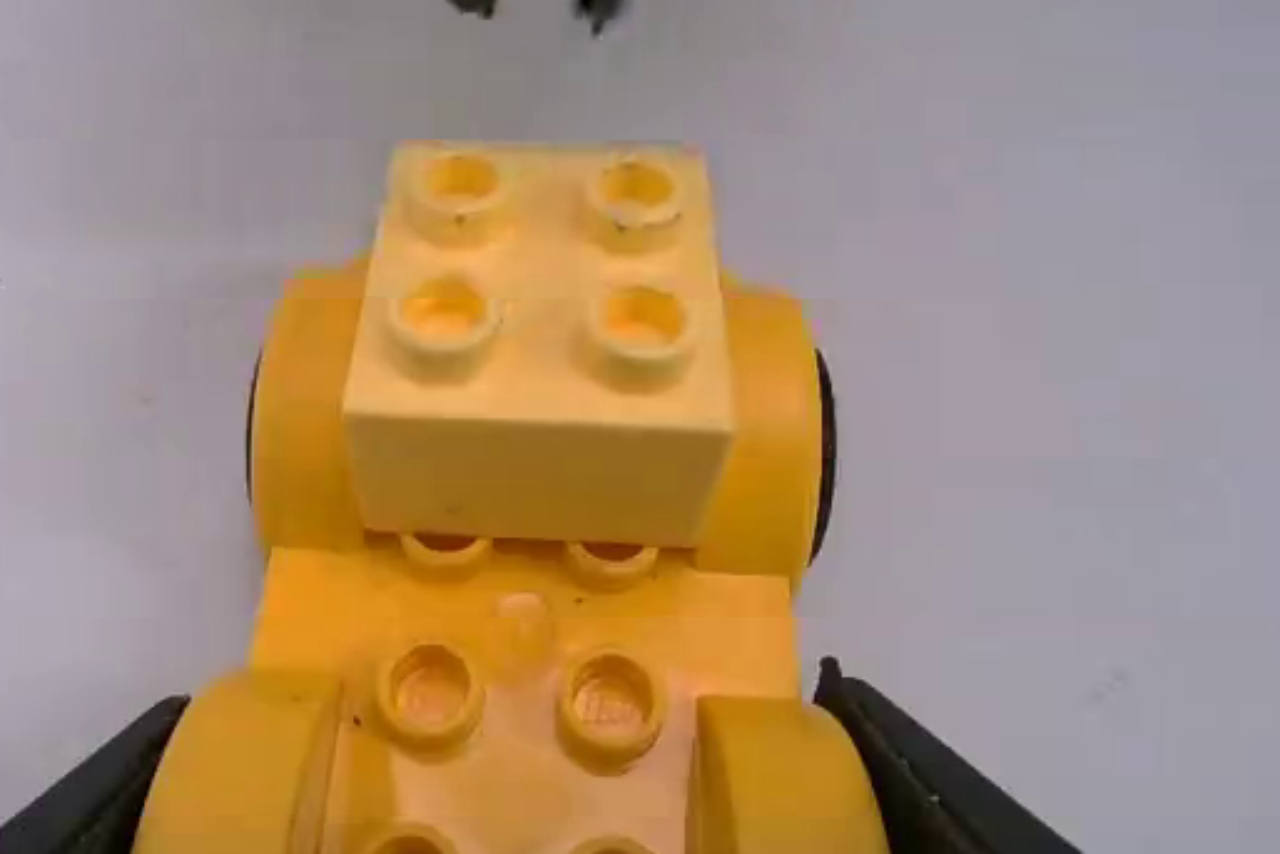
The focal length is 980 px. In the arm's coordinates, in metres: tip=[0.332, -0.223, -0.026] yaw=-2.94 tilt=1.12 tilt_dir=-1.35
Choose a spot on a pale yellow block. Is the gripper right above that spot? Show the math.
Pale yellow block: at (544, 344)
Where the gripper would land: (509, 740)
Gap right in the picture ≈ 0.005 m
Gap up in the picture ≈ 0.024 m
Picture right, in the arm's axes = (cos(yaw), sin(yaw)) = (cos(-2.94), sin(-2.94)) = (-0.980, -0.200)
Picture up, in the arm's axes = (-sin(yaw), cos(yaw)) = (0.200, -0.980)
Move = gap right · picture right + gap up · picture up = 0.005 · (-0.980, -0.200) + 0.024 · (0.200, -0.980) = (0.000, -0.025) m
New position = tip + move = (0.332, -0.223) + (0.000, -0.025) = (0.332, -0.248) m
Distance to move = √(0.000² + (-0.025)²) = 0.025 m
Lined up (within 0.02 m)? 0.025 ≥ 0.02, so no
